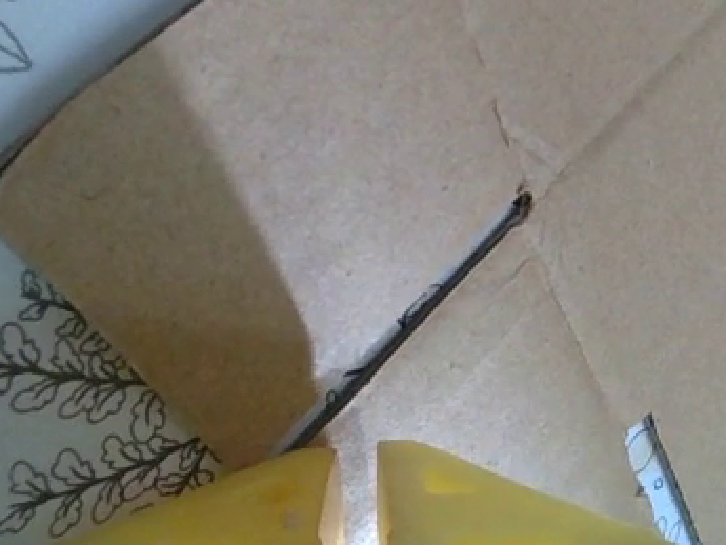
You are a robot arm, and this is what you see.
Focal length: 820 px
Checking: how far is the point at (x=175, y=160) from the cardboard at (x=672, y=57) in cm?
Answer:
7.6
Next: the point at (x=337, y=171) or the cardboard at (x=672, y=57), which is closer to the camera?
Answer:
point at (x=337, y=171)
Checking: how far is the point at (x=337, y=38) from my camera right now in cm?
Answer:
8.0
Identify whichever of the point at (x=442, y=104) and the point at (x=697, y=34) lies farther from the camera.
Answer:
point at (x=697, y=34)
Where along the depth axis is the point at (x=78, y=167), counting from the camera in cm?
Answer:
6.9
